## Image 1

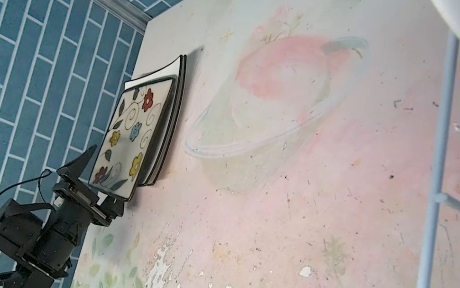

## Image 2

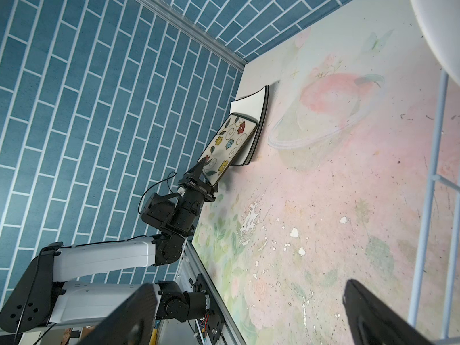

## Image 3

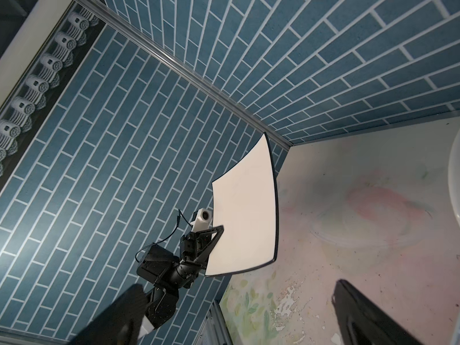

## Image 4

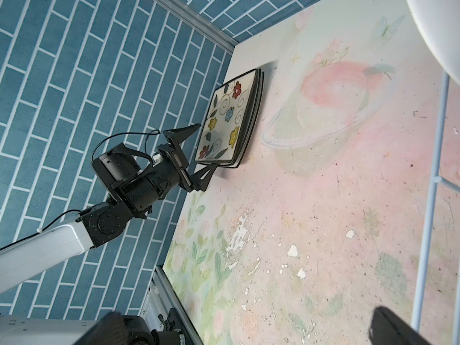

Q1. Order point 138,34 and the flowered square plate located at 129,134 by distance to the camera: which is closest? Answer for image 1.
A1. the flowered square plate located at 129,134

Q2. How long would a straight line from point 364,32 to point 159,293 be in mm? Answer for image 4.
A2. 775 mm

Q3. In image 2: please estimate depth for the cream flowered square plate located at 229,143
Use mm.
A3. 600 mm

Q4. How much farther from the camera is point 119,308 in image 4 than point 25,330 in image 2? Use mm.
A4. 438 mm

